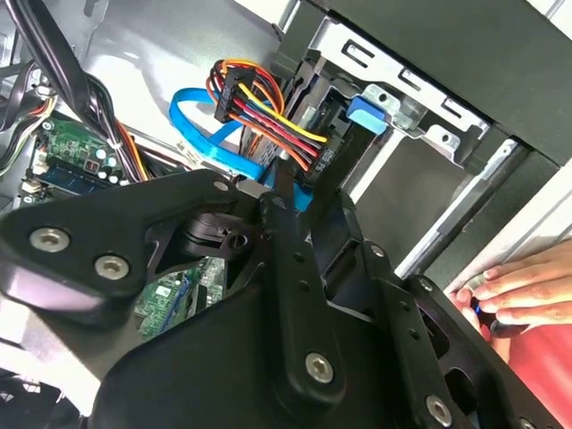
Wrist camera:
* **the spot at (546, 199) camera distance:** 38 centimetres
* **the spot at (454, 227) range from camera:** 17 centimetres
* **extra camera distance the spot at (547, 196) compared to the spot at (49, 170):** 10 centimetres
